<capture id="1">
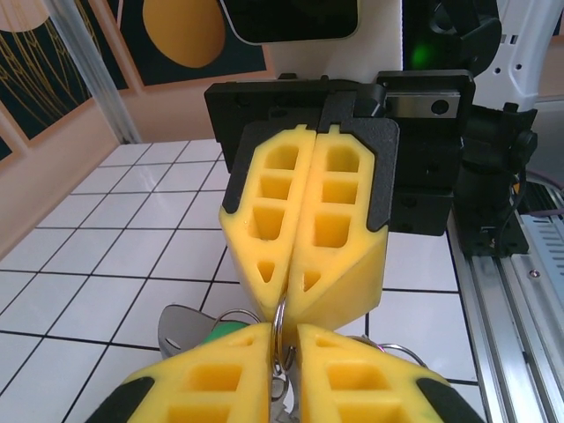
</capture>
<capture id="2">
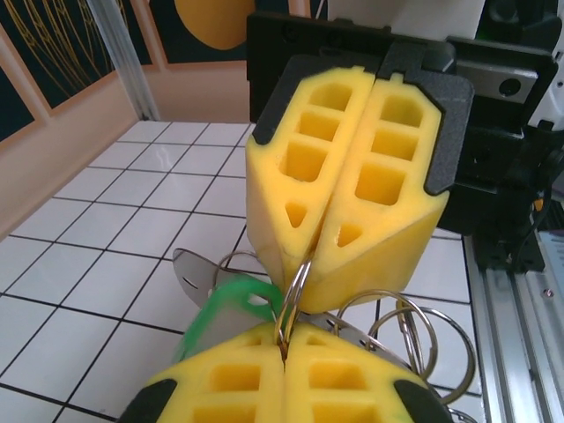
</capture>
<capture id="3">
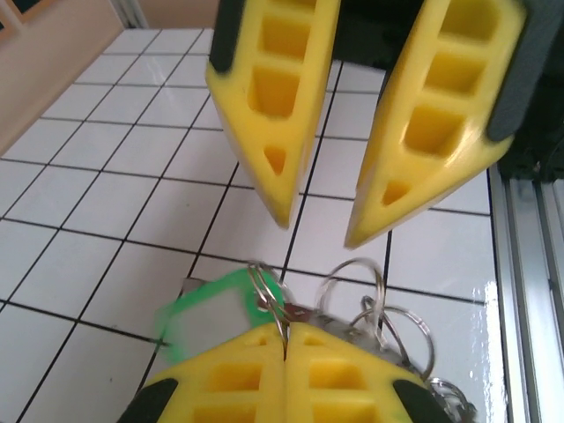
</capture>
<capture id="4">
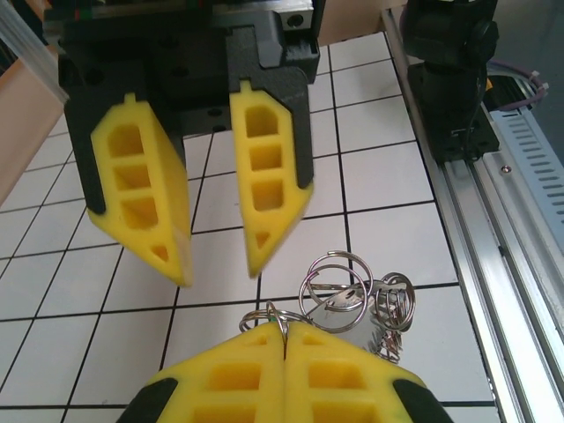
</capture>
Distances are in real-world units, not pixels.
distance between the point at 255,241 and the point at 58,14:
10 cm
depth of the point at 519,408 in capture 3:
26 cm
